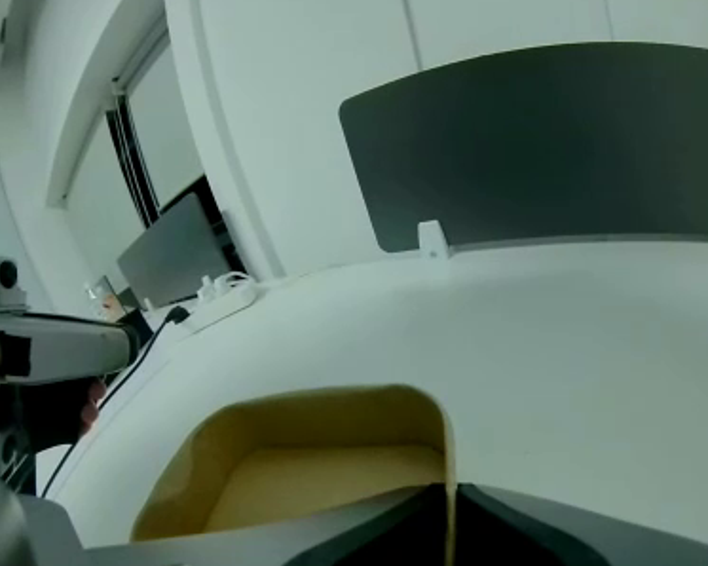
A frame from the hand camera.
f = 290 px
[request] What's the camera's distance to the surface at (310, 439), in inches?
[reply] 6.7 in
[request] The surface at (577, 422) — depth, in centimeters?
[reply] 11.2 cm
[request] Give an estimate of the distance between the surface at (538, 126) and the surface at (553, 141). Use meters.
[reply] 0.026 m
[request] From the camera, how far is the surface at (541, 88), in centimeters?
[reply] 26.4 cm
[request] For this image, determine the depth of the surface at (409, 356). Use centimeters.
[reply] 23.3 cm
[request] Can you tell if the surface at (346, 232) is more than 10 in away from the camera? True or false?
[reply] true
